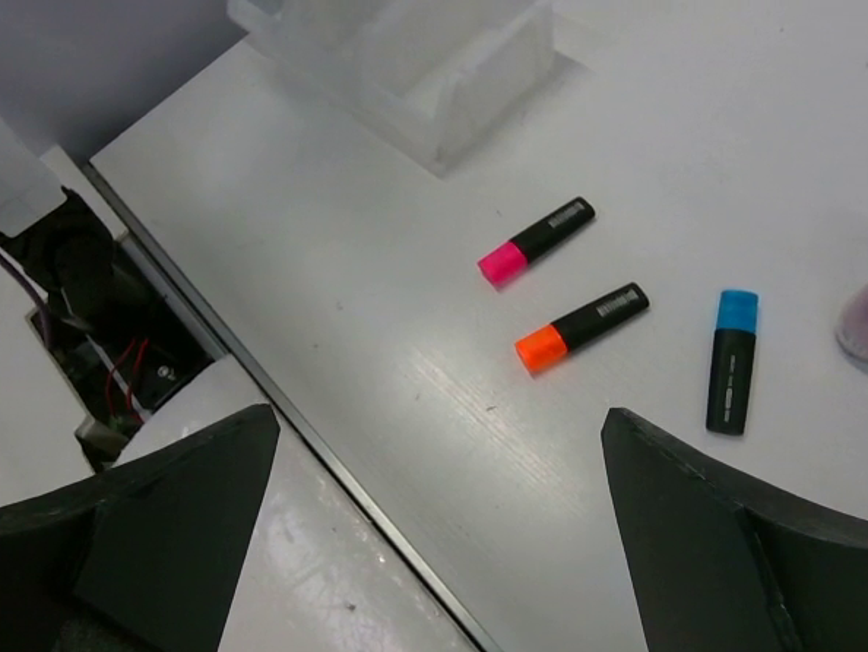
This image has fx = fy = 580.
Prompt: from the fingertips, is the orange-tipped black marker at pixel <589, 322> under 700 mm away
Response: Yes

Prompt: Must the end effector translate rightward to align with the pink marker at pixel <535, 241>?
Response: Yes

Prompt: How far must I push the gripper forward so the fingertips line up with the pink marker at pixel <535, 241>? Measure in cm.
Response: 28.4

